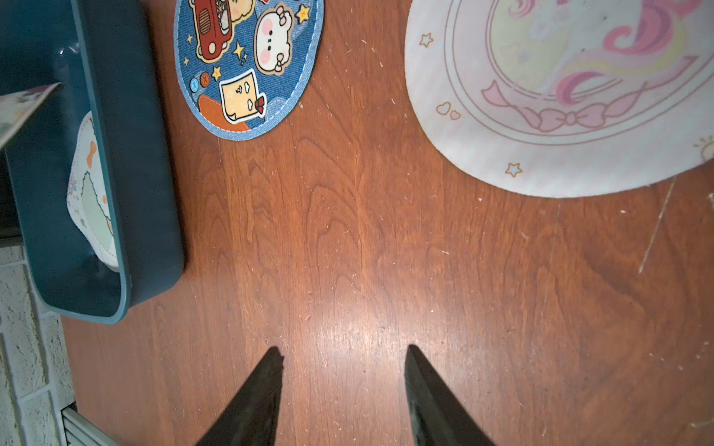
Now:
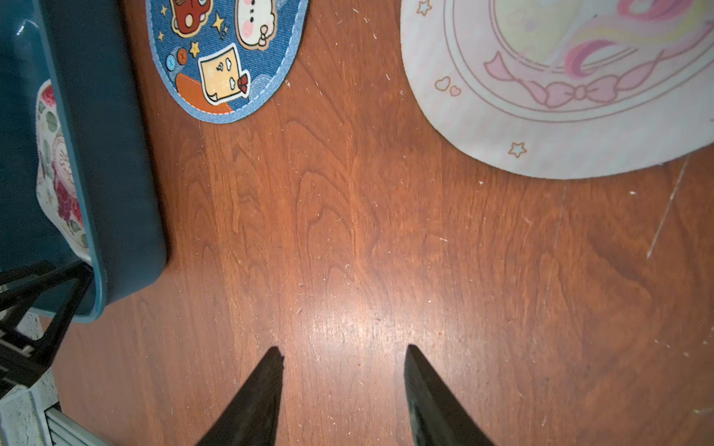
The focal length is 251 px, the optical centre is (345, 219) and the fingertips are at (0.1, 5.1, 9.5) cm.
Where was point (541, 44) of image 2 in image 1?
[534, 74]
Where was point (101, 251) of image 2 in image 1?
[127, 256]
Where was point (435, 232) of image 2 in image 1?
[437, 245]
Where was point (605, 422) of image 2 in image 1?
[604, 433]
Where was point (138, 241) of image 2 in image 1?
[159, 248]
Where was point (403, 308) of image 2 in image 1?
[407, 317]
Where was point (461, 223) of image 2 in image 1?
[462, 237]
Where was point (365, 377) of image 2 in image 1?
[370, 384]
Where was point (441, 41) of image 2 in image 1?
[442, 69]
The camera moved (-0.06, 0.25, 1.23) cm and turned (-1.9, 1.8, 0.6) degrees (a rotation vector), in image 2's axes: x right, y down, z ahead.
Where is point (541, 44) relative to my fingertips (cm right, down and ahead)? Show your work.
Match in image 1: (534, 74)
Lens distortion: small
Corrected for the turn = (534, 74) rotated by (1.9, -1.8, -0.6) degrees = (524, 64)
Parallax in y = 64 - 44 = 20 px
Pixels from centre = 64 - 219 = -155 px
Depth = (focal length × move down - pixels from centre × move ahead) / parallax = (251 × 0.25 - (-155) × 1.23) / 20 = (62.75 - (-190.65)) / 20 = 253.4 / 20 = 12.7 cm
Right of the camera ≈ 10.0 cm
Down from the camera ≈ -8.3 cm
From the fingertips = (right, down, depth) - fingertips = (10.0, -8.3, 12.7) - (0.1, 5.1, 9.5) = (9.9, -13.4, 3.2) cm
Would the fingertips close on that exact spot? no
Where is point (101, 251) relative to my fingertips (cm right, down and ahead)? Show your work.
Match in image 1: (127, 256)
Lens distortion: small
Corrected for the turn = (127, 256) rotated by (1.9, -1.8, -0.6) degrees = (114, 251)
Parallax in x = 114 - 101 = 13 px
Pixels from centre = 114 - 345 = -231 px
Depth = (focal length × move right - pixels from centre × move ahead) / parallax = (251 × (-0.06) - (-231) × 1.23) / 13 = (-15.06 - (-284.13)) / 13 = 269.07 / 13 = 20.7 cm
Right of the camera ≈ -20.2 cm
Down from the camera ≈ 2.5 cm
From the fingertips = (right, down, depth) - fingertips = (-20.2, 2.5, 20.7) - (0.1, 5.1, 9.5) = (-20.3, -2.6, 11.2) cm
Would the fingertips close on that exact spot? no
